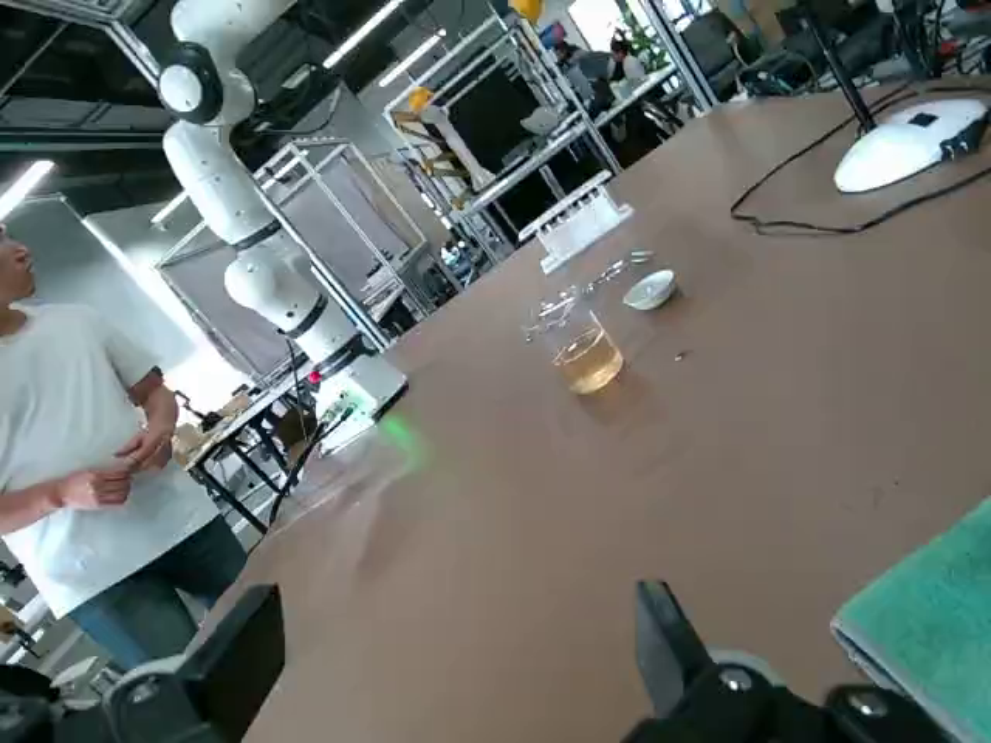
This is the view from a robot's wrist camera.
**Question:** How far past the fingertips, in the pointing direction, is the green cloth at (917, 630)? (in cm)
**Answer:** 8.2

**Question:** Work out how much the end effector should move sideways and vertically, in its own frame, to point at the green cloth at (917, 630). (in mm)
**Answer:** right 180, then down 60

